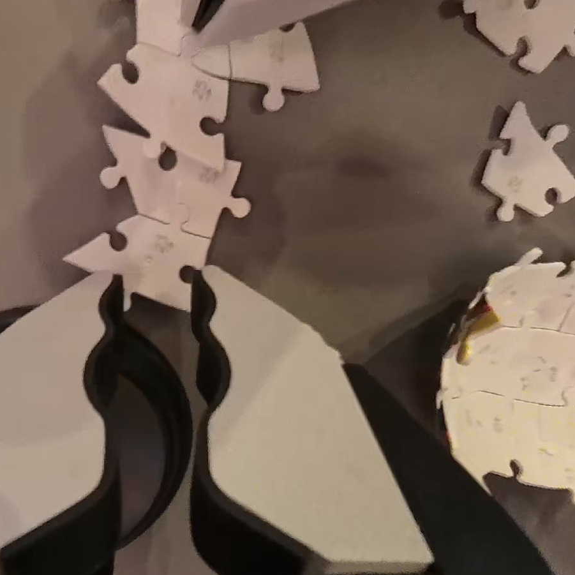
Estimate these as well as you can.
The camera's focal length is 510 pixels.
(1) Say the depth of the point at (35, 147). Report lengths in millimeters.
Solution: Maybe 130mm.
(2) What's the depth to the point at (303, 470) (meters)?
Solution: Close to 0.075m.
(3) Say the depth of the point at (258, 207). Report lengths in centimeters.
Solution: Its depth is about 16.2cm.
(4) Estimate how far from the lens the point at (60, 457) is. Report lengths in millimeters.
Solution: It's 68mm away.
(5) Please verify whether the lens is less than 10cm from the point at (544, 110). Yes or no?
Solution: No.
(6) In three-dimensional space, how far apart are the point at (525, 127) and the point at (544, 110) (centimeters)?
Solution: Approximately 1.1cm.
